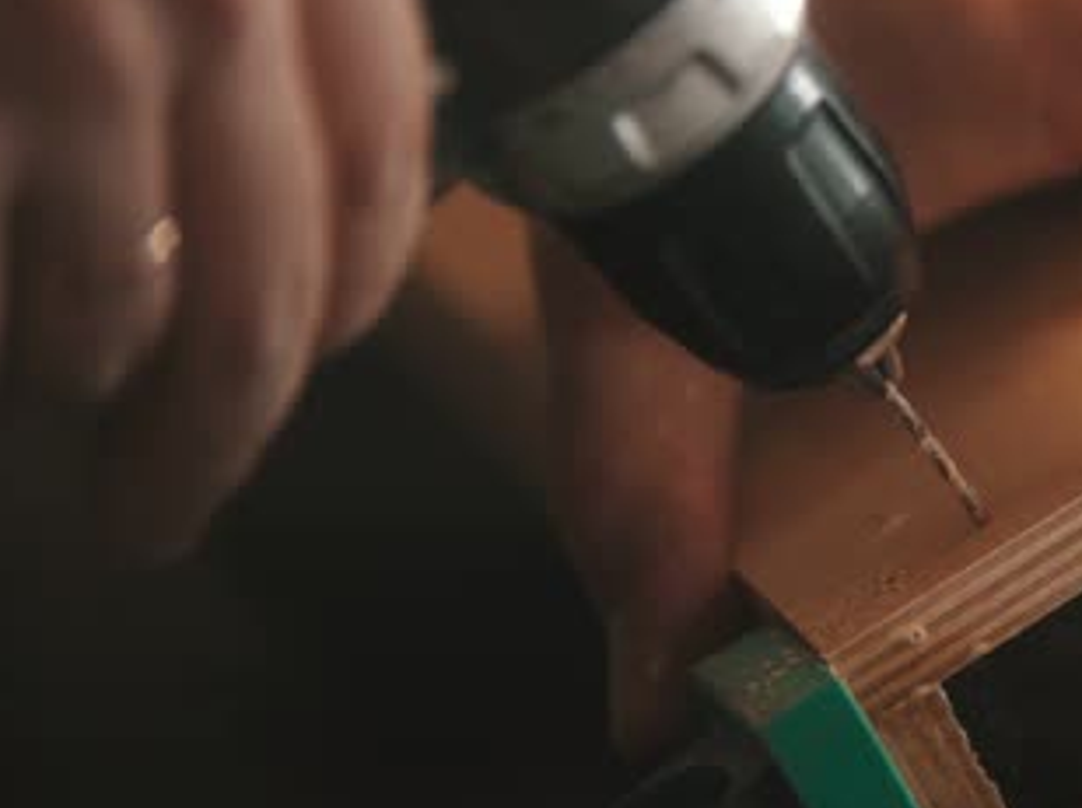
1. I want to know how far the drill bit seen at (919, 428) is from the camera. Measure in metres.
0.539 metres
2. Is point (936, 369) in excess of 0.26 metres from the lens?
yep
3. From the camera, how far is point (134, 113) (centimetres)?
39.5 centimetres
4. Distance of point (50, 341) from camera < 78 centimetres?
yep
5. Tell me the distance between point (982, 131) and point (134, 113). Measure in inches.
8.6 inches
